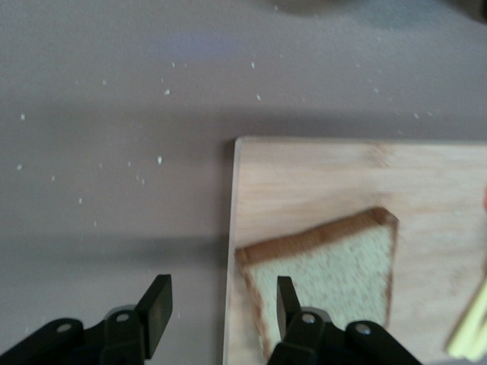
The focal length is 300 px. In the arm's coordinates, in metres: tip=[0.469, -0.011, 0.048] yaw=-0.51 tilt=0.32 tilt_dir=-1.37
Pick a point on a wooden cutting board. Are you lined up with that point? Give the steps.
Wooden cutting board: pixel (294, 184)
Where the gripper would land: (213, 241)
Offset right in the picture ≈ 0.054 m
Offset up in the picture ≈ 0.045 m
Picture right, in the arm's axes = (cos(yaw), sin(yaw)) = (cos(-0.51), sin(-0.51)) = (0.873, -0.488)
Picture up, in the arm's axes = (-sin(yaw), cos(yaw)) = (0.488, 0.873)
Move = offset right × picture right + offset up × picture up = 0.054 × (0.873, -0.488) + 0.045 × (0.488, 0.873) = (0.069, 0.013) m
Goal = tip + move = (0.469, -0.011) + (0.069, 0.013) = (0.538, 0.002) m
Length of the move = √(0.069² + 0.013²) = 0.070 m
Lined up (within 0.02 m)? 0.070 ≥ 0.02, so no
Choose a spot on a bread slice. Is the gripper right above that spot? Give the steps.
Bread slice: pixel (337, 262)
Where the gripper would land: (213, 241)
Offset right in the picture ≈ 0.083 m
Offset up in the picture ≈ -0.011 m
Picture right, in the arm's axes = (cos(yaw), sin(yaw)) = (cos(-0.51), sin(-0.51)) = (0.873, -0.488)
Picture up, in the arm's axes = (-sin(yaw), cos(yaw)) = (0.488, 0.873)
Move = offset right × picture right + offset up × picture up = 0.083 × (0.873, -0.488) + (-0.011) × (0.488, 0.873) = (0.067, -0.050) m
Goal = tip + move = (0.469, -0.011) + (0.067, -0.050) = (0.536, -0.061) m
Length of the move = √(0.067² + (-0.050)²) = 0.084 m
Lined up (within 0.02 m)? 0.084 ≥ 0.02, so no
